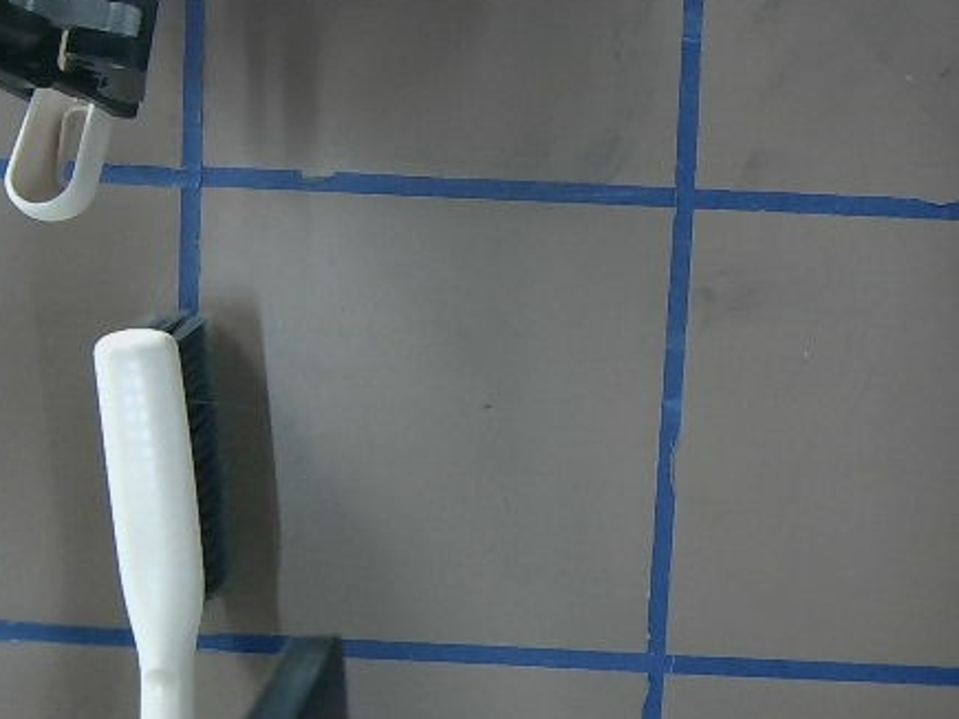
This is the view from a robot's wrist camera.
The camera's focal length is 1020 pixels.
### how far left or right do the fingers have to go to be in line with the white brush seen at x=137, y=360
Left: 20.9 centimeters

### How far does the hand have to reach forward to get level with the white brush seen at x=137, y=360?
About 29.7 centimeters

